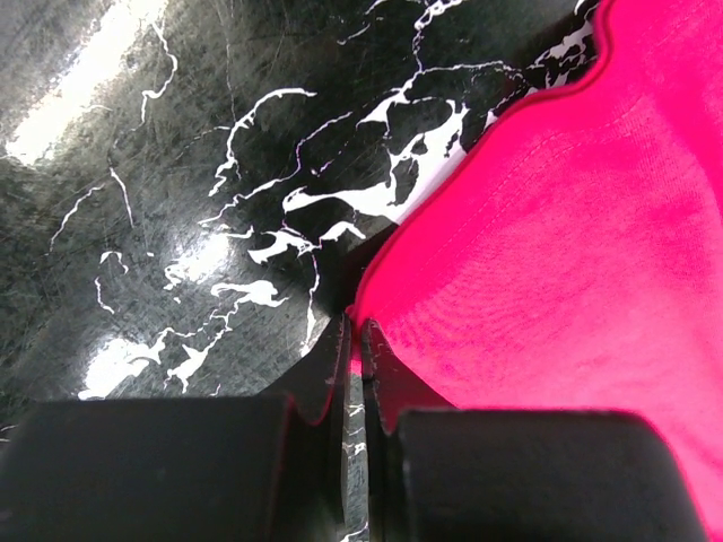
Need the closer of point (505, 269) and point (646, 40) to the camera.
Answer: Point (646, 40), I think.
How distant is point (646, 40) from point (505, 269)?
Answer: They're about 79 mm apart.
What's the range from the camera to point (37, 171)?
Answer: It's roughly 113 mm from the lens.
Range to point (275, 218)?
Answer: Point (275, 218) sits about 131 mm away.
